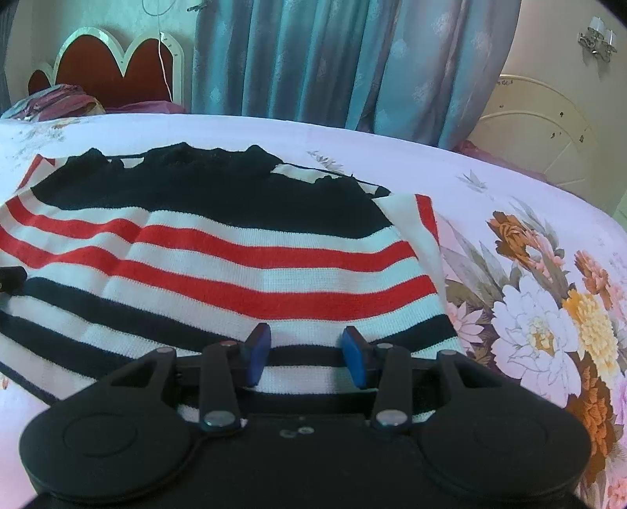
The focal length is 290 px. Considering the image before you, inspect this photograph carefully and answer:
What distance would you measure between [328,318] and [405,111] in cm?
133.6

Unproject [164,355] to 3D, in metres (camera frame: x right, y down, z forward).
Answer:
(-0.047, 0.029, 0.085)

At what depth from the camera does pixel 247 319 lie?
0.158 m

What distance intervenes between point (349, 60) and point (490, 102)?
76.5 centimetres

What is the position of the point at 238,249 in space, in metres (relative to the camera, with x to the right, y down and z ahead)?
(-0.046, -0.011, 0.188)

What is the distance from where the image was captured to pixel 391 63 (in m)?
1.044

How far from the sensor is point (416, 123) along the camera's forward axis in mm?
1200

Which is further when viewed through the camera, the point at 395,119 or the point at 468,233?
the point at 395,119

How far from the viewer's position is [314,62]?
3.605 ft

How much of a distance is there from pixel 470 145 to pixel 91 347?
1.661m

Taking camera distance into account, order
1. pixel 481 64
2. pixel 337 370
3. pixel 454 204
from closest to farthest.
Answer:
pixel 337 370 → pixel 454 204 → pixel 481 64

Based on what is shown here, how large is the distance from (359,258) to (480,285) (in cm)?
12.1

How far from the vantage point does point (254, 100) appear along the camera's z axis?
1249 millimetres

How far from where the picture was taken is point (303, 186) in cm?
27.7

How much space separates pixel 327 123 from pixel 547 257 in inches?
50.53

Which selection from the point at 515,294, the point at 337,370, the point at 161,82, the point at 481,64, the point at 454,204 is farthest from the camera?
the point at 161,82

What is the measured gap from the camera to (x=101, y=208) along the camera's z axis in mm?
198

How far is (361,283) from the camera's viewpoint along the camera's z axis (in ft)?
0.610

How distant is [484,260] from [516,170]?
1523mm

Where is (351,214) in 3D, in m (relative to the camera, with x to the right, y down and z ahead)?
(0.036, -0.044, 0.239)

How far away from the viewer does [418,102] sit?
3.723 feet

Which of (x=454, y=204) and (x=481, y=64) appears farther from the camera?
(x=481, y=64)
